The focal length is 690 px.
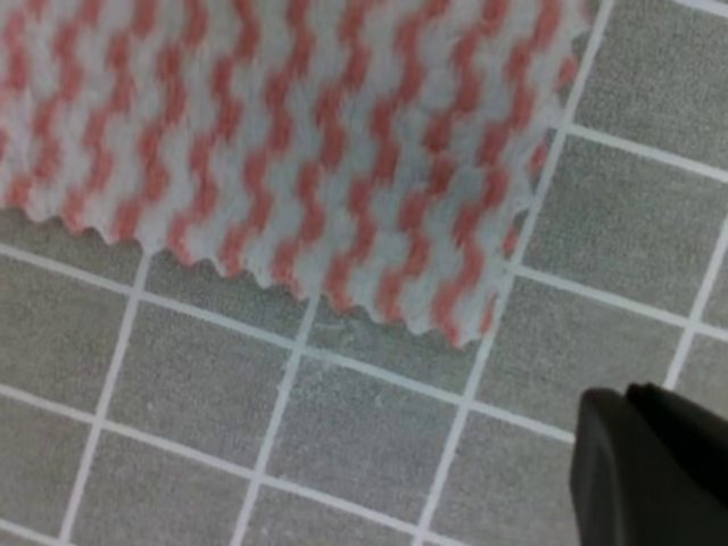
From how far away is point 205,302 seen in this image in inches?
8.05

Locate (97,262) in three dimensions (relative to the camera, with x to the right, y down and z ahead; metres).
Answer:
(-0.075, -0.009, 0.206)

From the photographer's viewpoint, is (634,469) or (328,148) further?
(328,148)

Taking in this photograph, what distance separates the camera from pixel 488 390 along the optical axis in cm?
19.9

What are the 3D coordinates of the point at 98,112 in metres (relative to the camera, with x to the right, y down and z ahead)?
(-0.073, -0.052, 0.200)

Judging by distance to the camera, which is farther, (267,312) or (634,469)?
(267,312)

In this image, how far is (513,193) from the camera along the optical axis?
194mm

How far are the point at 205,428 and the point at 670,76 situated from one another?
0.164 meters

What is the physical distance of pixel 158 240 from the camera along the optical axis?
202 mm

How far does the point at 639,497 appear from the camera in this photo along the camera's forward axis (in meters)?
0.078

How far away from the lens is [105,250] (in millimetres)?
205

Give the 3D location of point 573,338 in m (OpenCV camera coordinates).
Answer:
(0.063, 0.013, 0.196)

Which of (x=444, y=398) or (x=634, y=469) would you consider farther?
(x=444, y=398)

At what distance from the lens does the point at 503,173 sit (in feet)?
0.635

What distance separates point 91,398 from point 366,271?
92mm

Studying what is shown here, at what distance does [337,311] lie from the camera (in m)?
0.201

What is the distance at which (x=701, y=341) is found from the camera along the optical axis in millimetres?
194

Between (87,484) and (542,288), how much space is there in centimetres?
14.8

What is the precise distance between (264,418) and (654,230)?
12.3cm

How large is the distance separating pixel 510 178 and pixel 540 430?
73 mm

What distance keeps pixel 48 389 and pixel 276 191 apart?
3.62 inches
